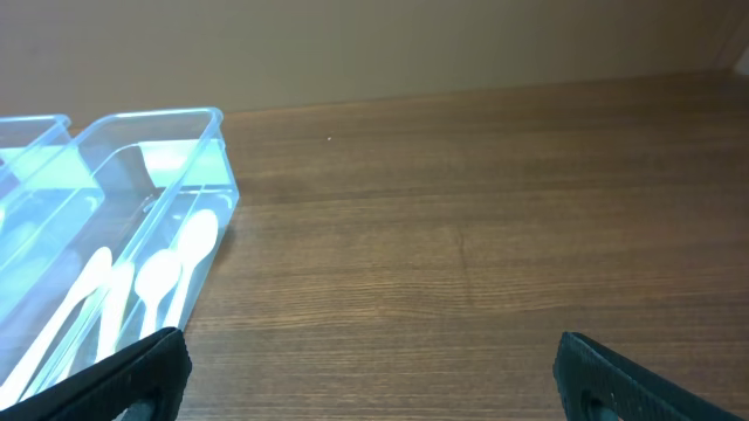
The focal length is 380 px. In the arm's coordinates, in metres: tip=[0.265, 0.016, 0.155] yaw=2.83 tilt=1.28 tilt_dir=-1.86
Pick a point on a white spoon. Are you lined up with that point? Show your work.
White spoon: at (199, 234)
Where the gripper would land if it went straight down: below the image
Offset right in the image ≈ -0.173 m
Offset up in the image ≈ 0.204 m
Image right, in the arm's axes = (cos(yaw), sin(yaw)) = (cos(2.83), sin(2.83)) = (-0.952, 0.307)
Image up, in the arm's axes = (-sin(yaw), cos(yaw)) = (-0.307, -0.952)
Move = offset right · image right + offset up · image up = -0.173 · (-0.952, 0.307) + 0.204 · (-0.307, -0.952) = (0.102, -0.247) m
Goal = tip + move = (0.265, 0.016) + (0.102, -0.247) = (0.367, -0.231) m
Length of the move = √(0.102² + (-0.247)²) = 0.267 m
Lined up (within 0.02 m)? 0.267 ≥ 0.02, so no
